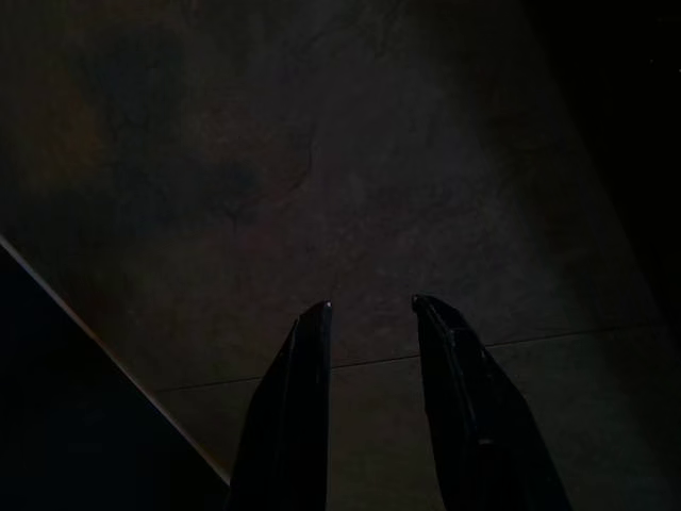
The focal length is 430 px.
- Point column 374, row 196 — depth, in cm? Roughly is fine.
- I'd say 23 cm.
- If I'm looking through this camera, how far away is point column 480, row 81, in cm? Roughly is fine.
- About 19 cm.
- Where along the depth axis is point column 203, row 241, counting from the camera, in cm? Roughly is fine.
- The camera is 29 cm from point column 203, row 241.
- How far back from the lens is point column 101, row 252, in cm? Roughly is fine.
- 34 cm from the camera.
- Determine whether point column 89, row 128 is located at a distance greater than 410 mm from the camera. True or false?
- False.
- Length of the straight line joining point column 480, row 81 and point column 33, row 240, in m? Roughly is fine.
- Roughly 0.39 m.
